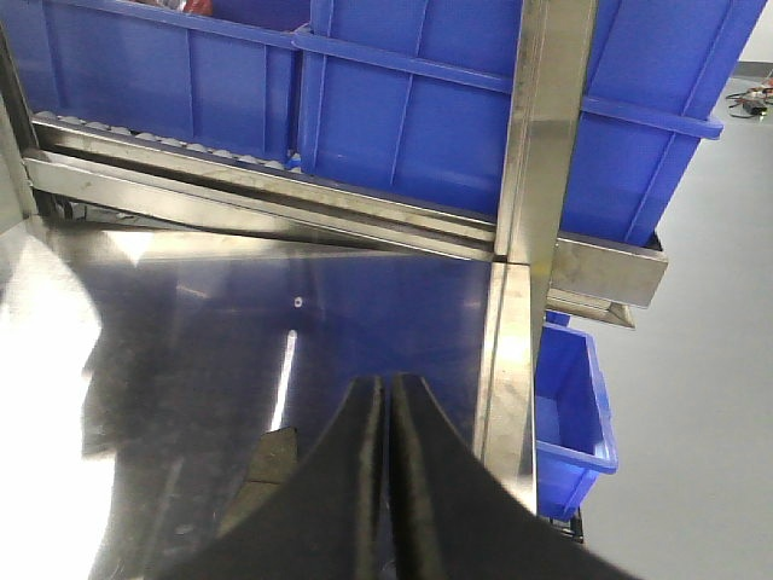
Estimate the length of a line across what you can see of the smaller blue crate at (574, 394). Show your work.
Real size: about 37.1 cm
Endpoints: (573, 330), (578, 507)
Size in pixels = sqrt((578 - 573)^2 + (507 - 330)^2) = 177 px
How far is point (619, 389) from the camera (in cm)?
152.3
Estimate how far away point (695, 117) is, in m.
0.632
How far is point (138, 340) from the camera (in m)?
0.530
